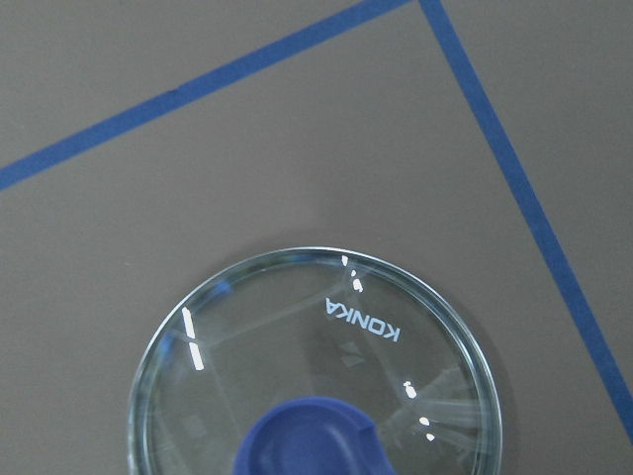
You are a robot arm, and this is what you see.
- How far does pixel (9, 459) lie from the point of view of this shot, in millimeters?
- Close to 225mm.
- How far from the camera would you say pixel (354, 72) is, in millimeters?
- Estimated at 232mm.
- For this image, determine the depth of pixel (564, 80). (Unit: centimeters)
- The depth is 23.2cm.
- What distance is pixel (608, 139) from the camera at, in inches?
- It's roughly 9.1in from the lens.
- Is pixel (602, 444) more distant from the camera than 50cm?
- No
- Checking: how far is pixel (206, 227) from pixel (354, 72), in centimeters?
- 10.8cm or so.
